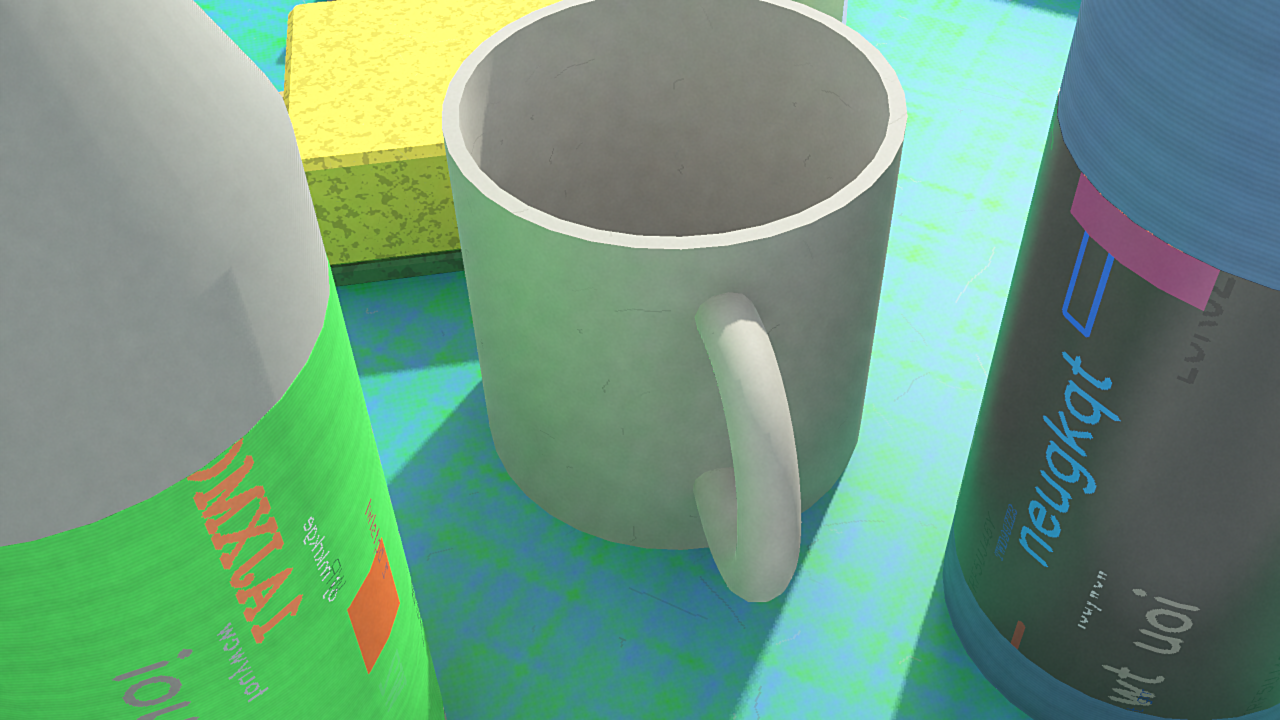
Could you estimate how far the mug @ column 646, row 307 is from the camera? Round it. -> about 21 cm
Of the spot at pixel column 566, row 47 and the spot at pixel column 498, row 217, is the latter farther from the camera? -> no
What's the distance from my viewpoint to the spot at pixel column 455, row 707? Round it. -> about 23 cm
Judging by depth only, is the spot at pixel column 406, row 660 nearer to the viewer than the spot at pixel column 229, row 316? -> no
